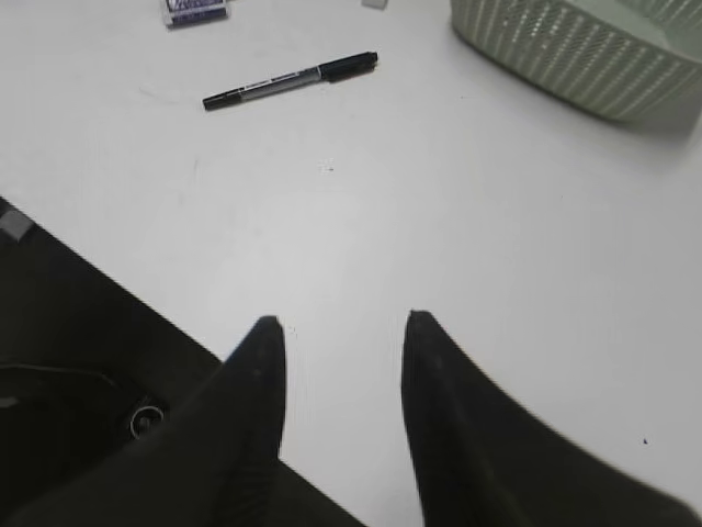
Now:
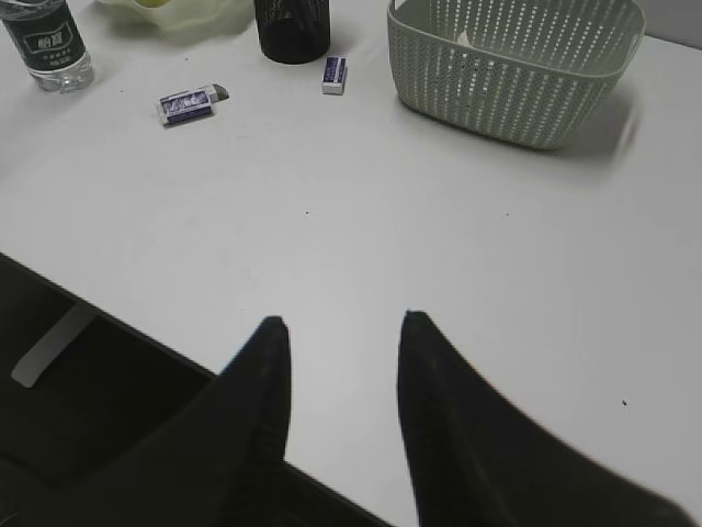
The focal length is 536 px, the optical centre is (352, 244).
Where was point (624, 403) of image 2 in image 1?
[645, 442]
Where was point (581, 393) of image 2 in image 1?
[599, 427]
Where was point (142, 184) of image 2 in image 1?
[140, 108]
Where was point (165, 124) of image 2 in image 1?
[168, 25]
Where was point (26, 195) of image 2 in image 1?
[4, 106]
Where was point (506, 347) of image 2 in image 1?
[530, 366]
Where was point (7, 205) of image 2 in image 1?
out of view
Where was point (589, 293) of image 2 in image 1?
[629, 312]
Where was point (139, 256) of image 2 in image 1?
[137, 204]
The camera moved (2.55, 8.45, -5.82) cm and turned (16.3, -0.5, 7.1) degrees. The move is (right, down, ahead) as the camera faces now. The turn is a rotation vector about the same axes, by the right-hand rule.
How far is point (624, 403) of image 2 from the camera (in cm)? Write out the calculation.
In image 1: (645, 442)
Lens distortion: small
Corrected for the turn = (645, 442) rotated by (-16.3, 0.5, -7.1) degrees = (734, 595)
Shift in y = 595 - 403 = 192 px
Pixels from centre = 595 - 244 = 351 px
Depth = (focal length * move down - pixels from centre * move ahead) / shift = (536 * 8.45 - 351 * (-5.82)) / 192 = (4529.2 - (-2042.82)) / 192 = 6572.02 / 192 = 34.2 cm
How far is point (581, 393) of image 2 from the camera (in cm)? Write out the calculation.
In image 1: (599, 427)
Lens distortion: small
Corrected for the turn = (599, 427) rotated by (-16.3, 0.5, -7.1) degrees = (676, 582)
Shift in y = 582 - 393 = 189 px
Pixels from centre = 582 - 244 = 338 px
Depth = (focal length * move down - pixels from centre * move ahead) / shift = (536 * 8.45 - 338 * (-5.82)) / 189 = (4529.2 - (-1967.16)) / 189 = 6496.36 / 189 = 34.4 cm
